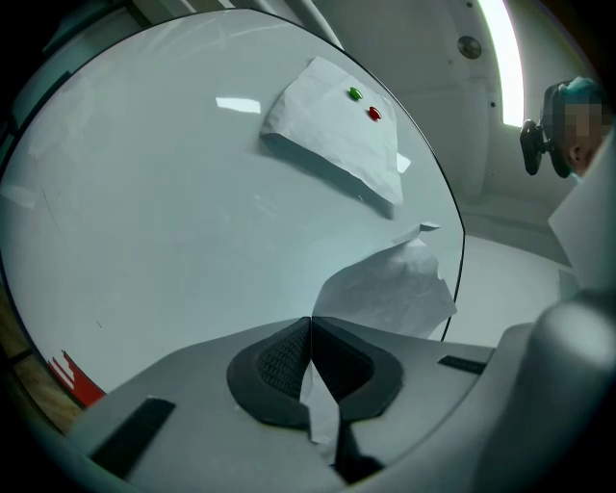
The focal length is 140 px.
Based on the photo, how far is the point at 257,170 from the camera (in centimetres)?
11.7

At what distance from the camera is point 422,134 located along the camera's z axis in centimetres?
31.2

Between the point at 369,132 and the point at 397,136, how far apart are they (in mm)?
112

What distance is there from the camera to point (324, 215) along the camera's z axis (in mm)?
144

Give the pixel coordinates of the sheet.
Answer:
(391,288)

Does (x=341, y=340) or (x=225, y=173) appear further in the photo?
(x=225, y=173)

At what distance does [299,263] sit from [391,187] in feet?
0.552

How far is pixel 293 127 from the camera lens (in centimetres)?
12.2

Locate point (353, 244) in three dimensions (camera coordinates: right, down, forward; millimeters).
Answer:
(49, -2, 158)

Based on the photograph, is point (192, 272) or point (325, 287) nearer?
point (192, 272)

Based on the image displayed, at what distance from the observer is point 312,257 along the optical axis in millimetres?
135

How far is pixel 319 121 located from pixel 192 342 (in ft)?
0.831

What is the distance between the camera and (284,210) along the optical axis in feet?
0.415

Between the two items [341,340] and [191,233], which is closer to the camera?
[341,340]

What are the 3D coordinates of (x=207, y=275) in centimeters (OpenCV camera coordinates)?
(-7.8, 2.3, 9.7)

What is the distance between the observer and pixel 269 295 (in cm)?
11.7

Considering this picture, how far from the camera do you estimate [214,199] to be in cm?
10.2

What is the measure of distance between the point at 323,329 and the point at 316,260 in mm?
65
